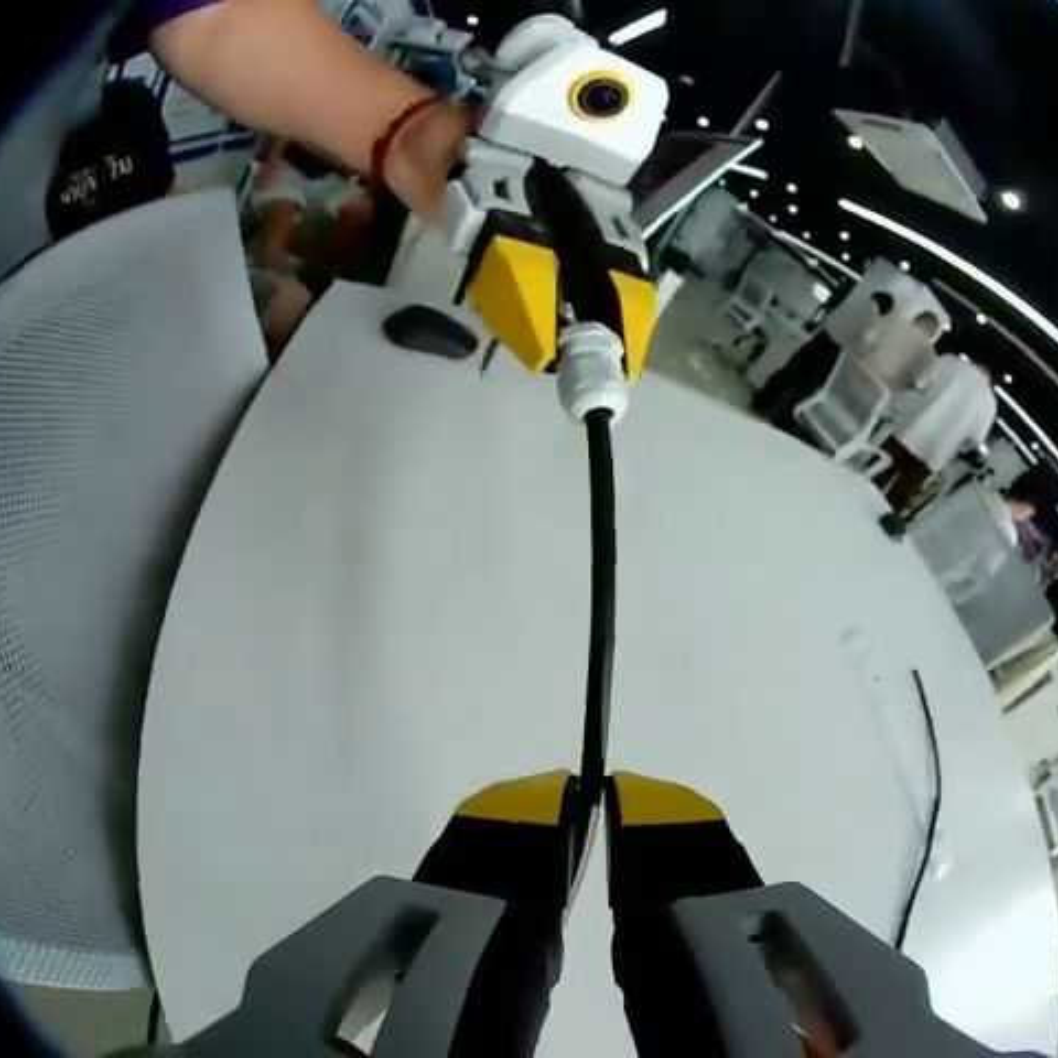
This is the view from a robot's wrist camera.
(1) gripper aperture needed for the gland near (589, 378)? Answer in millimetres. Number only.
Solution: 18
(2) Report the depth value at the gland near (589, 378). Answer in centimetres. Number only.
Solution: 11.8
